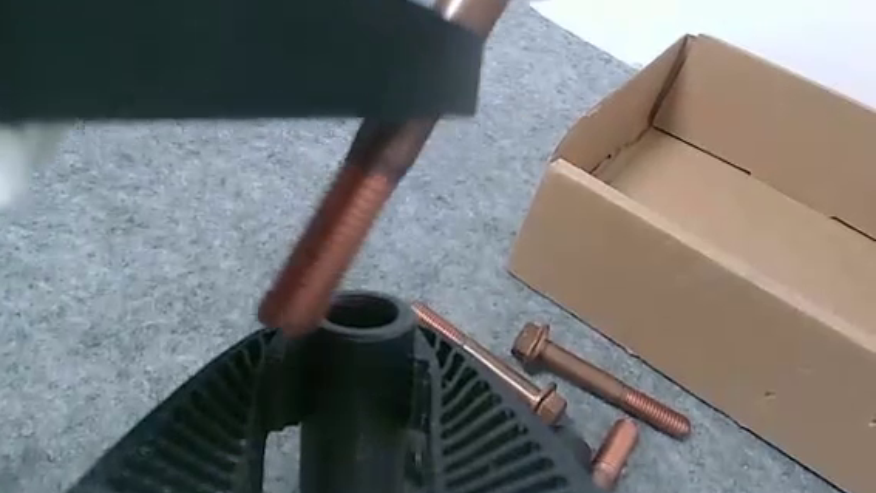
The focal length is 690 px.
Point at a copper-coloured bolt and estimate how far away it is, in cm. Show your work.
Position in the image: (533, 348)
Endpoints: (517, 335), (677, 438)
Size in pixels = √((677 - 517)² + (438 - 335)²) = 190 px
True size ≈ 7.4 cm
Depth = focal length × true size / size in pixels = 690 × 7.4 / 190 = 26.9 cm
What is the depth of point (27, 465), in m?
0.23
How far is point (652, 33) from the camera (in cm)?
48.8
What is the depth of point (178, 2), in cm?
6.8
